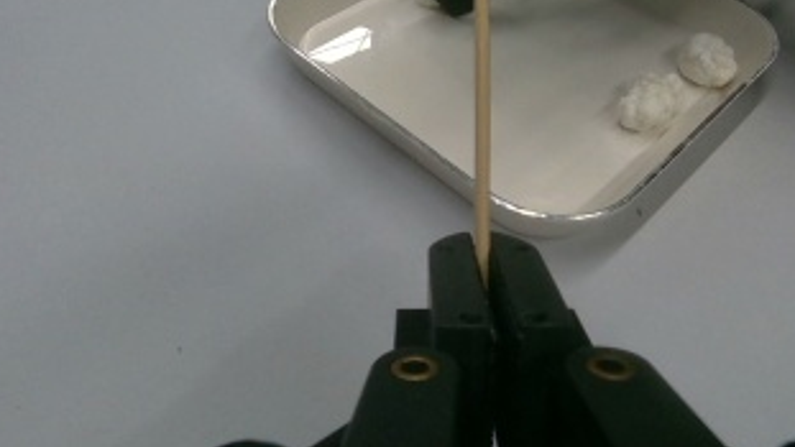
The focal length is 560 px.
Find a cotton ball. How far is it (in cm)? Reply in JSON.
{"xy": [706, 54], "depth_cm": 20.8}
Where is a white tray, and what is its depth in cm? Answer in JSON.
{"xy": [596, 11], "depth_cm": 23.9}
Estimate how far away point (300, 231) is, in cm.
16.9
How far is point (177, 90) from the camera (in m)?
0.202
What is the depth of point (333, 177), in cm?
18.2
